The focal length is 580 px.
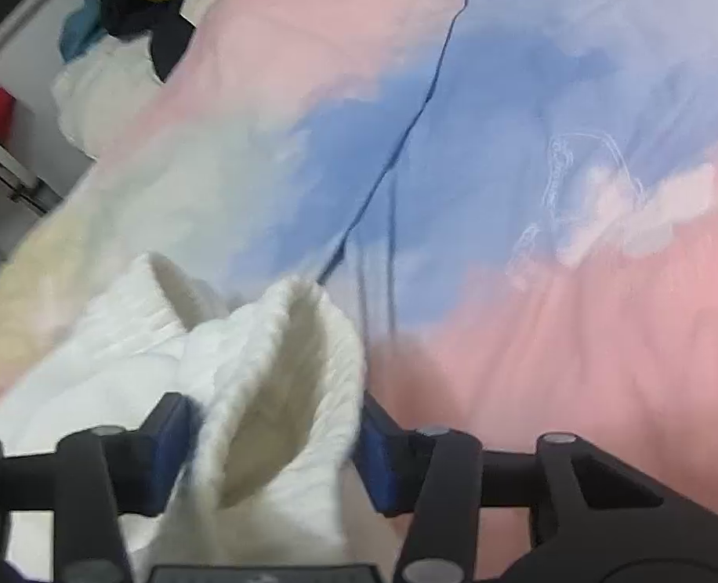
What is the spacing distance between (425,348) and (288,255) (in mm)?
102

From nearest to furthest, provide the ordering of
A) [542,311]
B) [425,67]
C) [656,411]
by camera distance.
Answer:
[656,411] → [542,311] → [425,67]

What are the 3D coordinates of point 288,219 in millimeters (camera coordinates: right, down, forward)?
(-38, -39, 312)

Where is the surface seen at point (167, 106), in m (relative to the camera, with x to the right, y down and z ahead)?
(-0.169, -0.167, 0.486)

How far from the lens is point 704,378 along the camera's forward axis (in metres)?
0.165

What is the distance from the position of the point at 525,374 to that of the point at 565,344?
1.8cm

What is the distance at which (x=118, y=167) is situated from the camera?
1.631 ft

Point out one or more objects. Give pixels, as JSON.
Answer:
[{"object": "garment", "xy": [277, 378]}]

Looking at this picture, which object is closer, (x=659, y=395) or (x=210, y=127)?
(x=659, y=395)

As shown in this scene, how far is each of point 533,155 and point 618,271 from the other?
80 mm

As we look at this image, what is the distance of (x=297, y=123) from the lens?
1.180ft

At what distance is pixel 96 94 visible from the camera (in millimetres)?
1014

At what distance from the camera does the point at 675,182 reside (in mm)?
208

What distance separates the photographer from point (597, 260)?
20.8 centimetres

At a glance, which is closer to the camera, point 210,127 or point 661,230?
point 661,230

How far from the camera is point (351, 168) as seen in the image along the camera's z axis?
12.18 inches

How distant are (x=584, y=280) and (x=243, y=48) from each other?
1.111 ft

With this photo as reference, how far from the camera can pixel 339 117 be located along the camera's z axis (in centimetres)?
33.9
